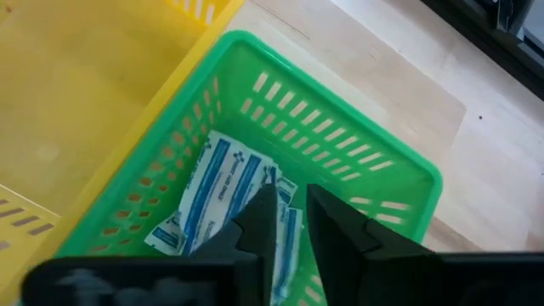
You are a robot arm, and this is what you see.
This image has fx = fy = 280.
How far are pixel x=444, y=97 and pixel x=278, y=292 from each other? [cm] No need to be exact.
Answer: 18 cm
nearer the camera? pixel x=444, y=97 or pixel x=217, y=280
Answer: pixel x=217, y=280
Give me the range from the camera to pixel x=112, y=171. [cm] No need to be exact.
Answer: 9 cm
Please determine how far apart pixel x=217, y=280 and pixel x=76, y=36 are. [cm] No need to be exact.
Answer: 17 cm
